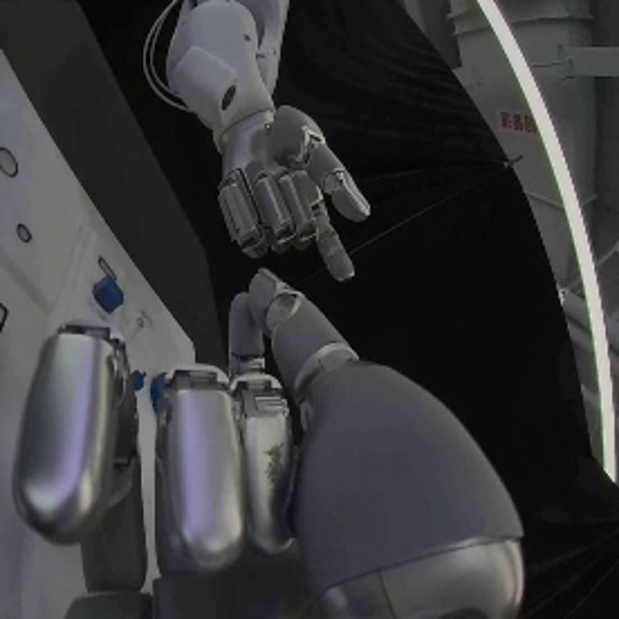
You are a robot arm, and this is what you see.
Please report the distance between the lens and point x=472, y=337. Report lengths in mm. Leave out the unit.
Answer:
920
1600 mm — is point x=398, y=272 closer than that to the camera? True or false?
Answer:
true
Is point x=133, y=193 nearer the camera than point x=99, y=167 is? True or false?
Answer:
false
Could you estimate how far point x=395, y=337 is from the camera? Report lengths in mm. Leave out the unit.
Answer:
905
